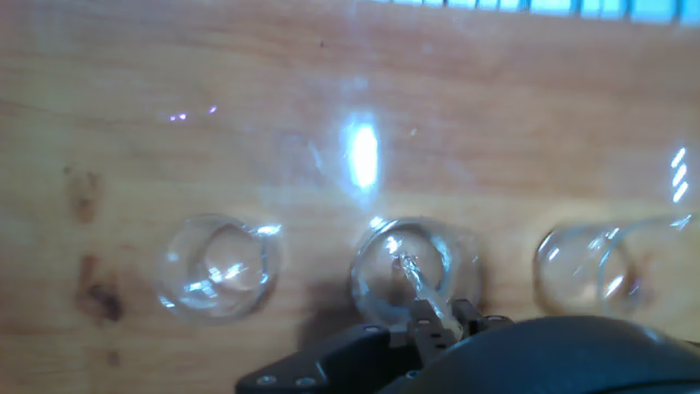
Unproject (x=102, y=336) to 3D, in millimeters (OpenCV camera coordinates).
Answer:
(-210, 113, 409)

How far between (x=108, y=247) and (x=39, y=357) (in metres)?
0.106

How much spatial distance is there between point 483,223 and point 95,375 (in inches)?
13.60

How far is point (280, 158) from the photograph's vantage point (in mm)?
416

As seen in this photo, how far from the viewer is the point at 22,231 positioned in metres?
0.409

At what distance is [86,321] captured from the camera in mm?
409

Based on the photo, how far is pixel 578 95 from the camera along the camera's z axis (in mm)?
425

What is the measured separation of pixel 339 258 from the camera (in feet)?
1.359

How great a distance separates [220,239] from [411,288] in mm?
164

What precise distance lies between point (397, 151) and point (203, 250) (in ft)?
0.595

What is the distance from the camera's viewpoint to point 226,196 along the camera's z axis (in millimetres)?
413

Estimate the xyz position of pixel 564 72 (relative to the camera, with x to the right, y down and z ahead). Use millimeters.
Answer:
(178, -108, 426)

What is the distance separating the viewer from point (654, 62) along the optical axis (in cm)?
43.0

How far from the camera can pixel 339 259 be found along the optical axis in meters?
0.414

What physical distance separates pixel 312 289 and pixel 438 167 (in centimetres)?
14.7

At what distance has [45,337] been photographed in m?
0.408

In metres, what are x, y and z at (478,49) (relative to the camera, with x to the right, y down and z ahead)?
(0.104, -0.128, 0.425)

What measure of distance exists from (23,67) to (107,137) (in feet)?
0.301
